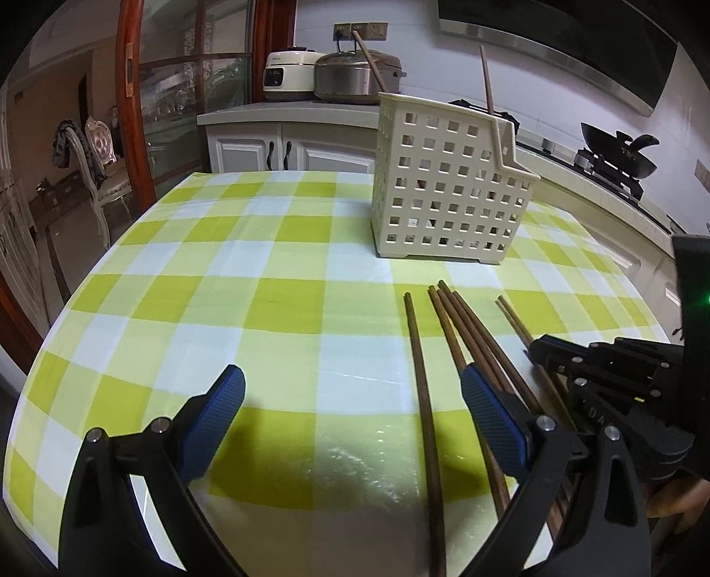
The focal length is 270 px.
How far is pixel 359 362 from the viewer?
0.173m

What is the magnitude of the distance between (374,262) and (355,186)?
0.632 ft

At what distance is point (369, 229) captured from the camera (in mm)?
299

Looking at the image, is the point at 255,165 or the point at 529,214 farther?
the point at 255,165

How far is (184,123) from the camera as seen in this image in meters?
0.820

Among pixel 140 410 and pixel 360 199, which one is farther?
pixel 360 199

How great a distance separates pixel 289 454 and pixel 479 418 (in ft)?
0.321

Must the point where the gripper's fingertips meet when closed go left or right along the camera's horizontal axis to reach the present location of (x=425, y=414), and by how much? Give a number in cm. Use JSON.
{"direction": "right", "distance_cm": 4.3}

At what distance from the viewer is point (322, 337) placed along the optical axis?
0.186 meters

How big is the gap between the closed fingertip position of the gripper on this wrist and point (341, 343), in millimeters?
53

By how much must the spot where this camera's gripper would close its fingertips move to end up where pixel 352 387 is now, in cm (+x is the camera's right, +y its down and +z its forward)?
(-0.1, 2.3, 2.9)

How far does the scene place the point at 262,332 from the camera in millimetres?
185

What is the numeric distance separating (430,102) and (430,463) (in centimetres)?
23.0

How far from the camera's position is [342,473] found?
4.74 inches

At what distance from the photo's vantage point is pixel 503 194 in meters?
0.209

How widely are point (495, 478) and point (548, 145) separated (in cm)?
69.6

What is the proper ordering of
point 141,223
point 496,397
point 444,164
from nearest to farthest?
1. point 496,397
2. point 444,164
3. point 141,223

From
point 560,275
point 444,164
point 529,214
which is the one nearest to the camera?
point 444,164

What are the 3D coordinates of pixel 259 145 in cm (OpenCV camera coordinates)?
(-29.8, -46.1, 73.8)

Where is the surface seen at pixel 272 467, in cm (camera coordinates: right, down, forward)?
(-4.3, 9.2, 11.9)

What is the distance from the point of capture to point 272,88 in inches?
32.11

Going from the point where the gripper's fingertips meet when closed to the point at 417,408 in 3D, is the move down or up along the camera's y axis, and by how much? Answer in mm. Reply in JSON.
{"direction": "down", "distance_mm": 35}

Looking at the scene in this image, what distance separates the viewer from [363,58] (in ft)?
2.024

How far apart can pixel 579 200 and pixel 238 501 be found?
71.3 centimetres

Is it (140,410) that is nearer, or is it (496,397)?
(496,397)

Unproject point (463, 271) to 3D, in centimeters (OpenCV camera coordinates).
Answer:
(10.7, -2.0, 25.3)

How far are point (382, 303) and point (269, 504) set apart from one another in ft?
0.532
